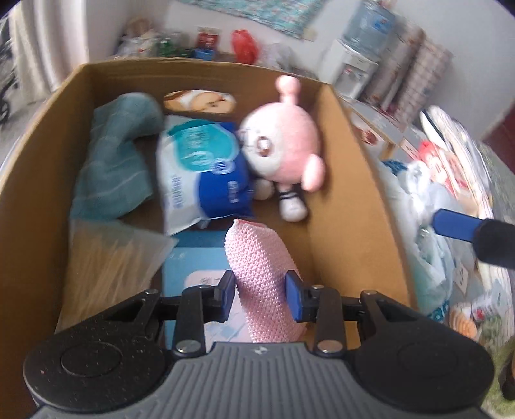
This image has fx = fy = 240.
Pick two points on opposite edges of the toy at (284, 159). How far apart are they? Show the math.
Real size ≈ 12.8 cm
Opposite edges: (270, 103), (300, 220)
Apparent size = sqrt((300 - 270)^2 + (220 - 103)^2) = 121 px
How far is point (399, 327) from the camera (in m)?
0.061
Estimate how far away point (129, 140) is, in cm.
22.3
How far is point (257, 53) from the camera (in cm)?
133.1
